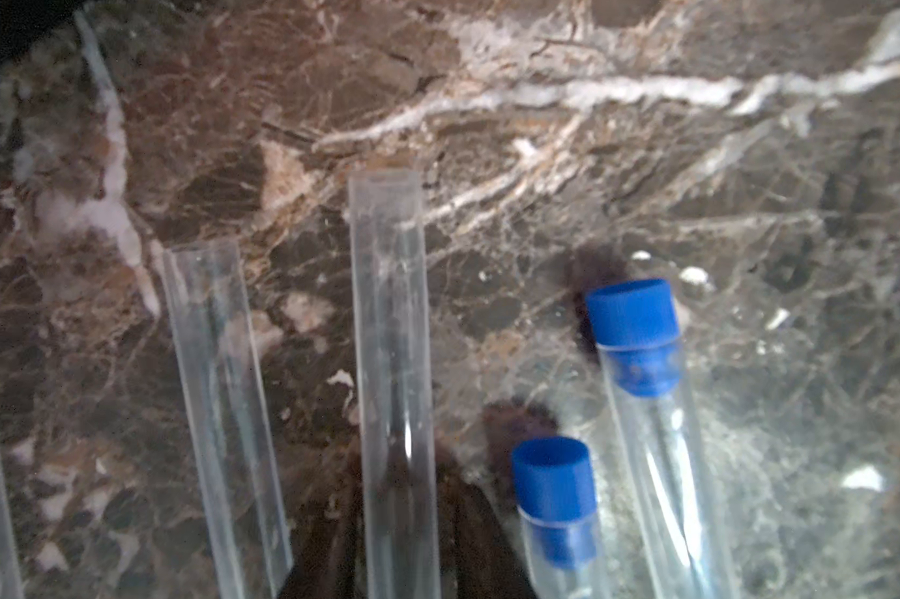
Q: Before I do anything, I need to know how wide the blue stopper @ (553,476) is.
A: It measures about 1.4 cm.
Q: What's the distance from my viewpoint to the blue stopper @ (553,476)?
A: About 8.5 cm from the camera.
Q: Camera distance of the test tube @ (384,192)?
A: Estimated at 9.8 cm.
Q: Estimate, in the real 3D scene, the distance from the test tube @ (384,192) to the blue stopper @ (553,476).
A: About 6.4 cm apart.
